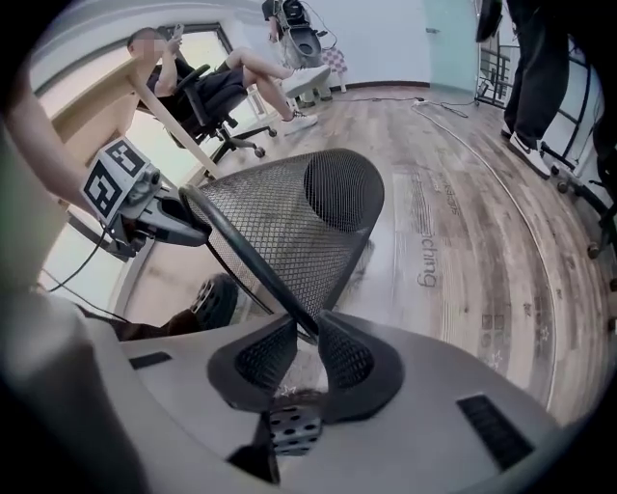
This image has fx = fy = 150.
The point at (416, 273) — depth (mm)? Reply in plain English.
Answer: The depth of the point at (416, 273) is 256 millimetres.
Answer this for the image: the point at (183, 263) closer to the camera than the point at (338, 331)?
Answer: No
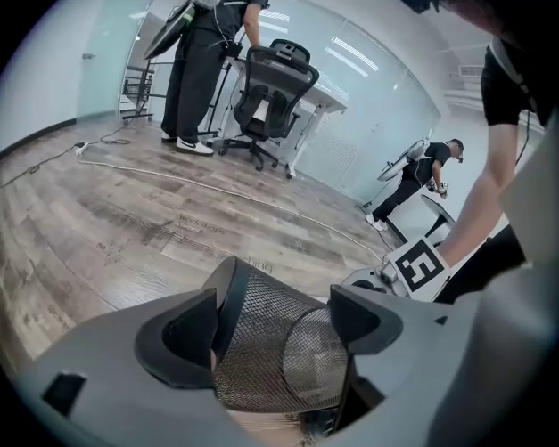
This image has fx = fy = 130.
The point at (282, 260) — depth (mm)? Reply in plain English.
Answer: The depth of the point at (282, 260) is 525 millimetres.
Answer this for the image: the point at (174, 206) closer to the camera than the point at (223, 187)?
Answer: Yes
